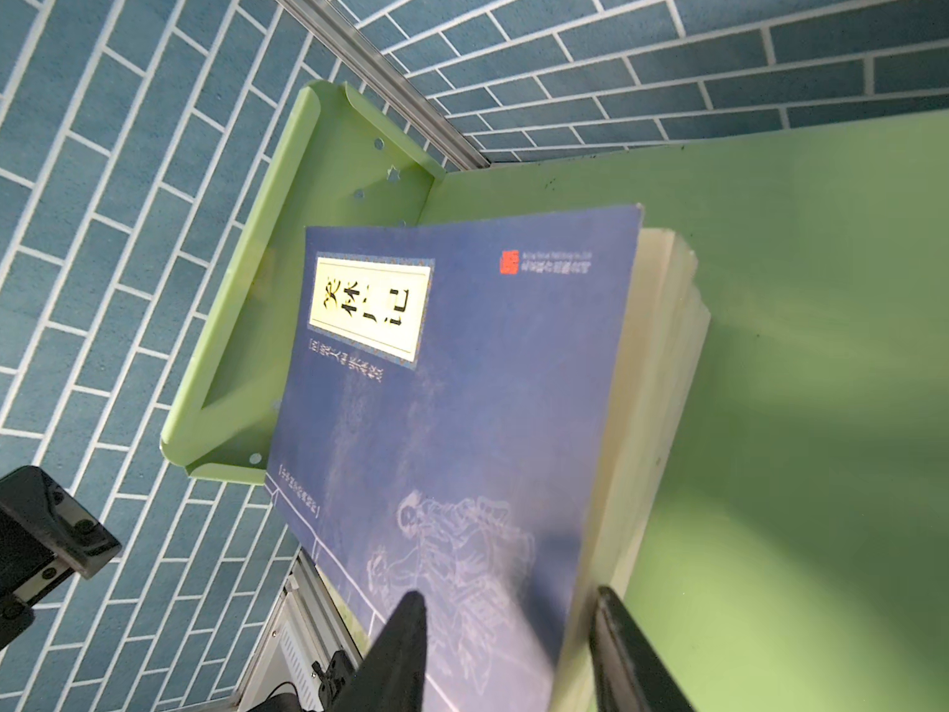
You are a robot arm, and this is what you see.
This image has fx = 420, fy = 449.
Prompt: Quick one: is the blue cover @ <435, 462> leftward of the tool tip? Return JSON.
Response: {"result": true}

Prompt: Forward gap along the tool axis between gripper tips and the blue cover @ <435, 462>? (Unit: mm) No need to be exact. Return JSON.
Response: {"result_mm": 40}

